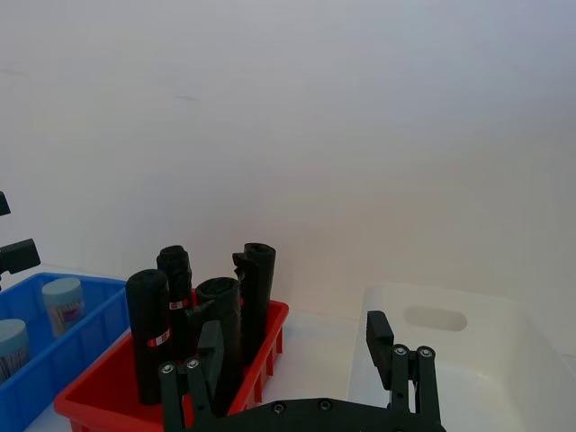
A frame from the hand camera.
**Question:** What's the range from the camera to the white box at <503, 320> (meters)? A rough figure will do. Leave out the unit.
**Answer:** 0.44

**Question:** Looking at this photo, what's the depth of the spot at <156, 287> (meters)? A rough figure will do. Leave out the unit.
**Answer:** 0.37

**Question:** What is the Euclidean distance between the spot at <15, 94> and the white box at <503, 320> (meters)? A rough figure will do. Leave out the unit.
**Answer:** 0.87

